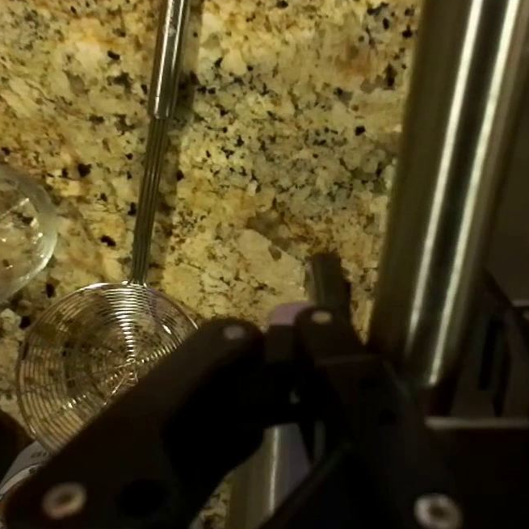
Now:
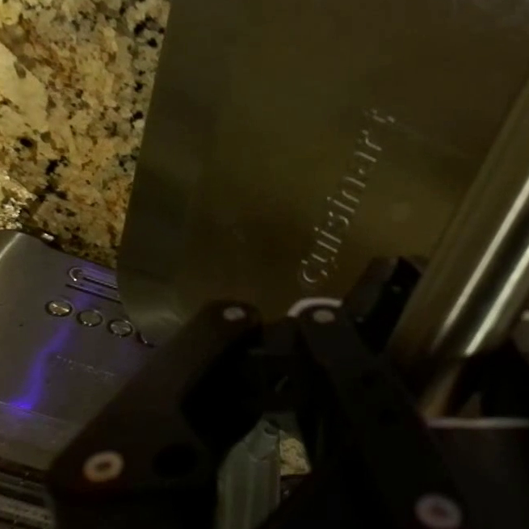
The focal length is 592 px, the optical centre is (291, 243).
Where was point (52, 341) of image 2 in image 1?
out of view
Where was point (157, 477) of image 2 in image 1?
on the gripper
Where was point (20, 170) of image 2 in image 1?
hidden
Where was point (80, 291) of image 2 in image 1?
hidden
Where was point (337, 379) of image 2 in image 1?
on the gripper
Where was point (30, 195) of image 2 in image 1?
hidden
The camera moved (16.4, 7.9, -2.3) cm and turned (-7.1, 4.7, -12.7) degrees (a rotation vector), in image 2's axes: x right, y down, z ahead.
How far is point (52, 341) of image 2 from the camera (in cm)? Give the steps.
In image 1: out of view, so can't triangulate
Estimated depth ≈ 41.8 cm
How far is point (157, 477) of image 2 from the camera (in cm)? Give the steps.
In image 1: it moves with the camera, so can't triangulate
Estimated depth ≈ 8.2 cm
